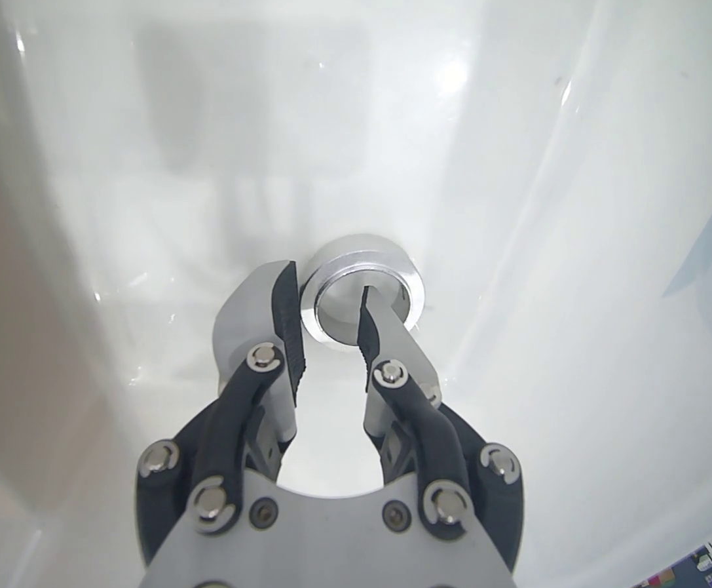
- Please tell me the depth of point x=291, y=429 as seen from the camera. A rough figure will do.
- Roughly 94 millimetres.
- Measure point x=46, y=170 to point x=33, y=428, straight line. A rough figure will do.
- Roughly 86 millimetres.
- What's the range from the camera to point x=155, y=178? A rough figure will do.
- Roughly 96 millimetres.
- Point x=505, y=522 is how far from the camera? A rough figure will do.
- Roughly 64 millimetres.
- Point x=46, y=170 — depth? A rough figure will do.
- Roughly 88 millimetres.
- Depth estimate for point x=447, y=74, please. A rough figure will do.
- Roughly 96 millimetres.
